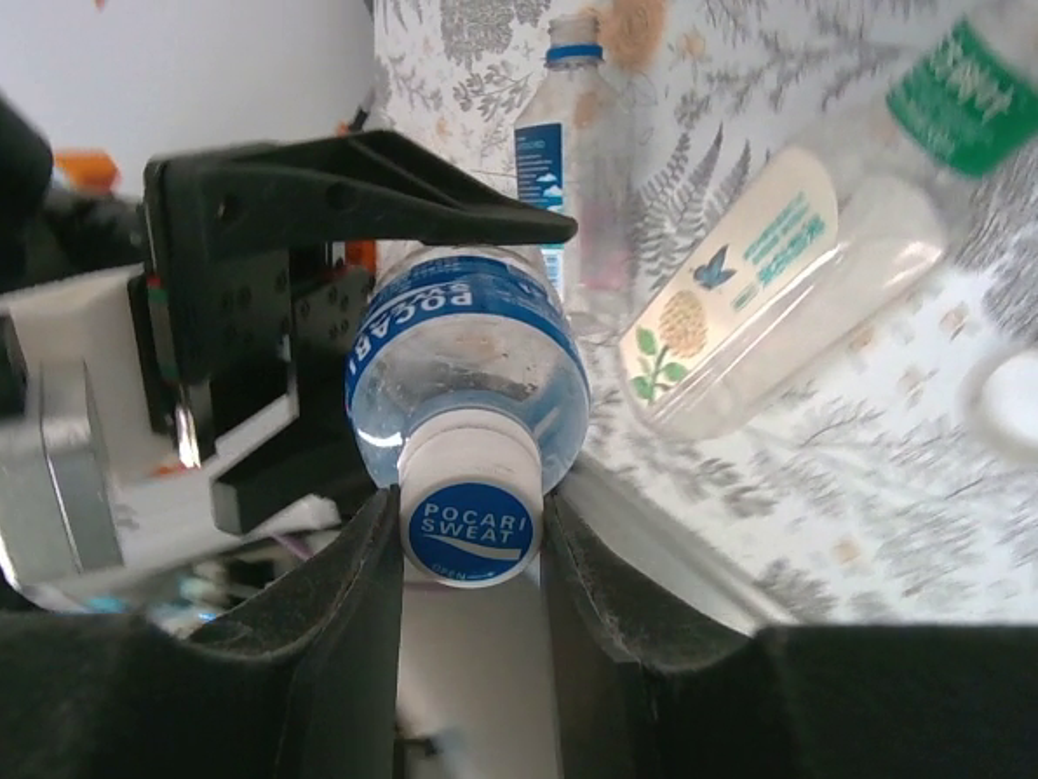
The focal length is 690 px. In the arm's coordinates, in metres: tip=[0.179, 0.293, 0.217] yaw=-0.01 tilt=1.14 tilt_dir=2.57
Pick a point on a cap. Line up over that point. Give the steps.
Cap: at (469, 523)
Where the gripper would land: (989, 374)
Error right in the picture ≈ 0.024 m (measured in the arm's xy plane; from this camera angle, the point appears left of the landing spot)
Error up in the picture ≈ 0.010 m (measured in the arm's xy plane; from this camera angle, the point appears below the landing spot)
Picture right, in the arm's axes = (cos(yaw), sin(yaw)) = (cos(-0.01), sin(-0.01)) = (1.000, -0.010)
Picture up, in the arm's axes = (-sin(yaw), cos(yaw)) = (0.010, 1.000)
Move = error right × picture right + error up × picture up = 0.024 × (1.000, -0.010) + 0.010 × (0.010, 1.000) = (0.024, 0.010) m
Target = tip + move = (0.179, 0.293) + (0.024, 0.010) = (0.203, 0.303) m
Length of the move = √(0.024² + 0.010²) = 0.026 m
Lined up to begin with (within 0.02 m)? 0.026 ≥ 0.02, so no
